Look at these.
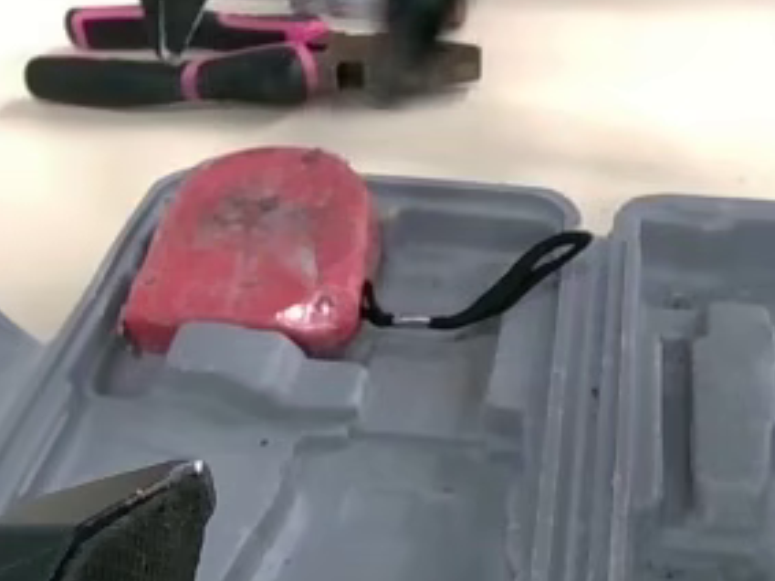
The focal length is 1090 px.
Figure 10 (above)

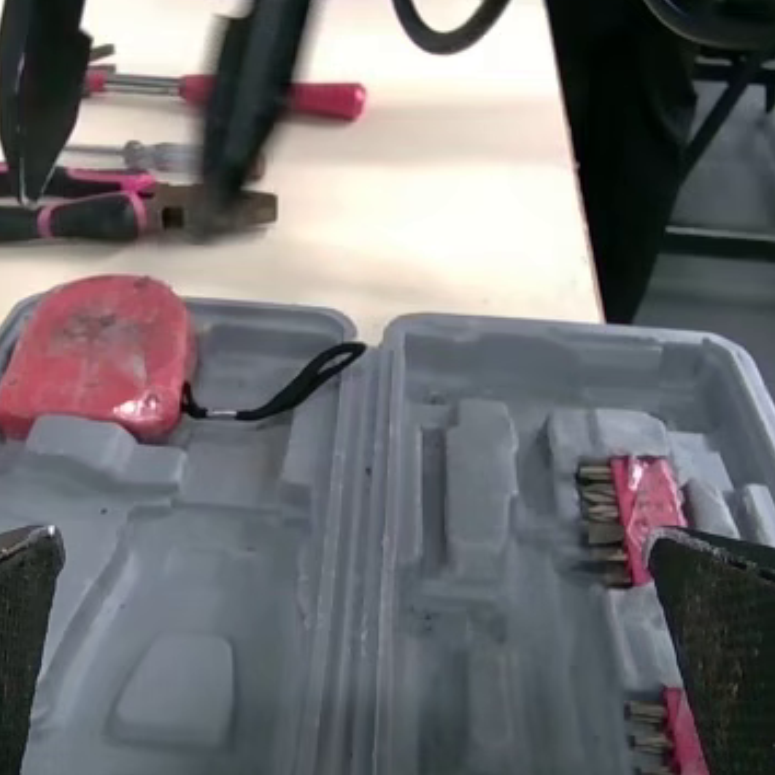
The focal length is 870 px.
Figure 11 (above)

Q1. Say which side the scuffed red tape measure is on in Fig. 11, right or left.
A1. left

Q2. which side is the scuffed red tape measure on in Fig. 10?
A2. left

